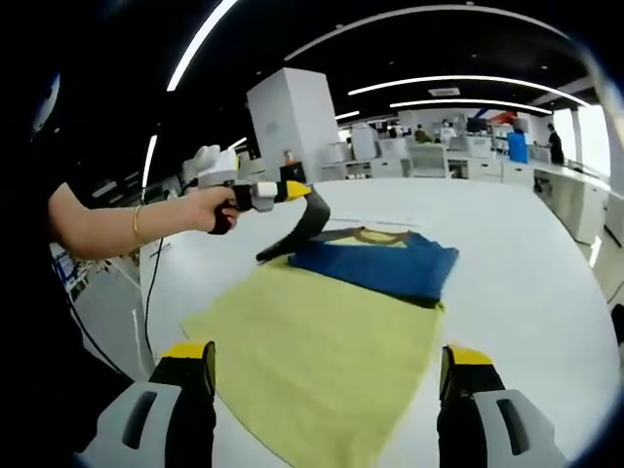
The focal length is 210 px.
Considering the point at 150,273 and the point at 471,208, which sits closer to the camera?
the point at 471,208

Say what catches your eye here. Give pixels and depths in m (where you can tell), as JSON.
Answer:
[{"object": "white table", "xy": [526, 253]}, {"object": "cable", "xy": [150, 290]}, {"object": "black sleeve", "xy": [310, 222]}, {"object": "yellow-green template sheet", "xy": [292, 390], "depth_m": 0.174}, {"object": "blue garment", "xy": [380, 261], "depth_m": 0.344}]

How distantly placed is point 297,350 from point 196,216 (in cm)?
21.5

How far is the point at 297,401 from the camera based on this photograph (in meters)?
0.161

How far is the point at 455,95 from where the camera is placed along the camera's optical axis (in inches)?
143.82

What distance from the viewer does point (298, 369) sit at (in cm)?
19.7

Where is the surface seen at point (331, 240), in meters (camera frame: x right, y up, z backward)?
(0.017, 0.021, -0.467)

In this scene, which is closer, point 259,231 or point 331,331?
point 331,331

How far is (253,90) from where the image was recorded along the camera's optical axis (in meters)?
2.428

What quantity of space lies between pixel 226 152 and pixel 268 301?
0.245m

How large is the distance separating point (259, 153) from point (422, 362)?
3630mm

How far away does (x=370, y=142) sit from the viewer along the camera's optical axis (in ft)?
7.123

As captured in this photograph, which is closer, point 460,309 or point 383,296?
point 460,309

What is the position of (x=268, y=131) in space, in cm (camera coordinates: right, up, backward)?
(-84.3, 182.0, -272.9)

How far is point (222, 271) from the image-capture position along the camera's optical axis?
1.474ft

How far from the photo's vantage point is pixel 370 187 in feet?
2.912

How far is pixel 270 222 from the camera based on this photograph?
719 millimetres

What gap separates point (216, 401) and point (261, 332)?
115 millimetres
